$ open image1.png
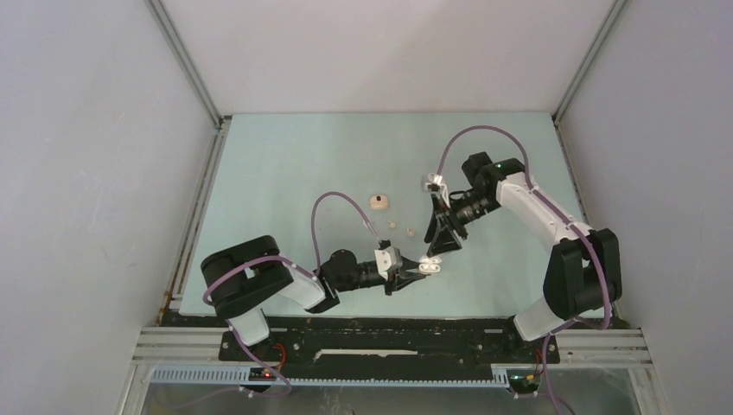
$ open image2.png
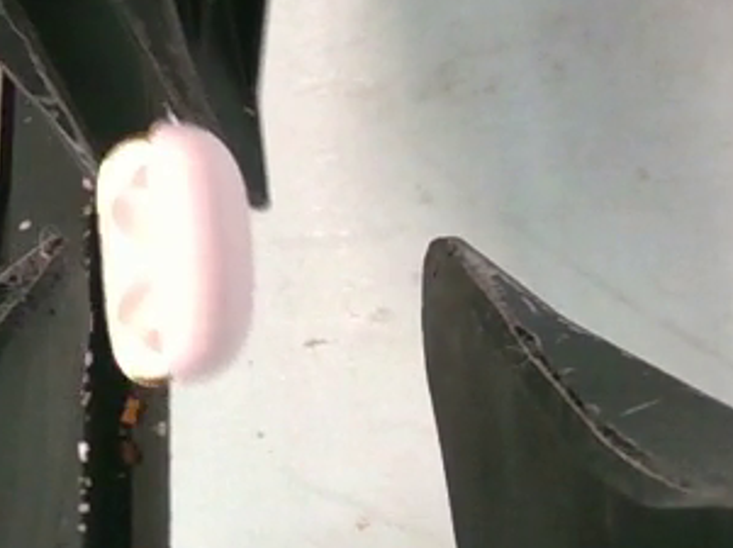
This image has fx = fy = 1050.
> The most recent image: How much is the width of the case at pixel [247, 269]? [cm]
about 3.3cm
